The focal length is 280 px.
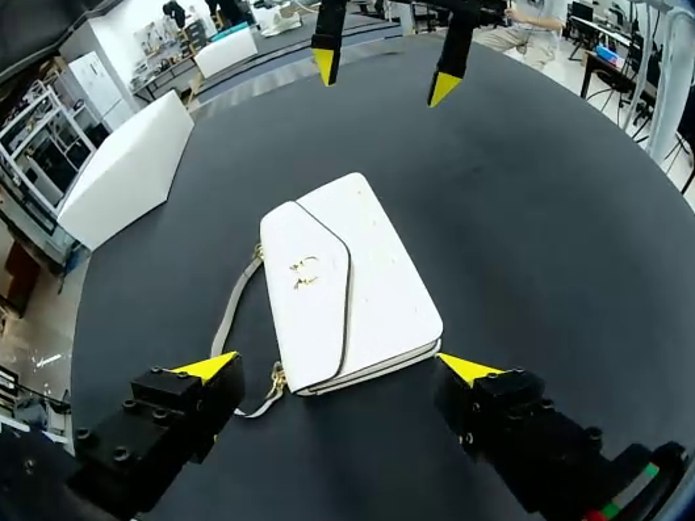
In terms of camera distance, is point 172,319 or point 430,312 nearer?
point 430,312

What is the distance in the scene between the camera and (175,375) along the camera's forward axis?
0.073 metres

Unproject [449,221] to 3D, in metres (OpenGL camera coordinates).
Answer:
(0.123, 0.047, -0.317)

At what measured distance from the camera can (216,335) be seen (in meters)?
0.296

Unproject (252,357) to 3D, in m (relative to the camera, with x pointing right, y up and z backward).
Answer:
(-0.102, -0.106, -0.277)

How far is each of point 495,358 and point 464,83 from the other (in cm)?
58.5

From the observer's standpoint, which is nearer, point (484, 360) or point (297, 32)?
point (484, 360)

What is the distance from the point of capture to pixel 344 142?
0.445 m

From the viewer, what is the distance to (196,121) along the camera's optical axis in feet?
2.388

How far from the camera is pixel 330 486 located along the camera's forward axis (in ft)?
0.630

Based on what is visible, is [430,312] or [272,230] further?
[272,230]

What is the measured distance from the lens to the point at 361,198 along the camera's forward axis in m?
0.286

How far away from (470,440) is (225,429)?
0.880ft

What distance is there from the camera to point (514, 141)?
0.372 meters

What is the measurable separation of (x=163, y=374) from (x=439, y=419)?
224mm

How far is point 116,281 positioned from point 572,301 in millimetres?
722

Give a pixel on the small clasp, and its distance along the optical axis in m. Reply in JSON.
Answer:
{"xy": [298, 267], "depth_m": 0.258}

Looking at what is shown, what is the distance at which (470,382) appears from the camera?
77 millimetres
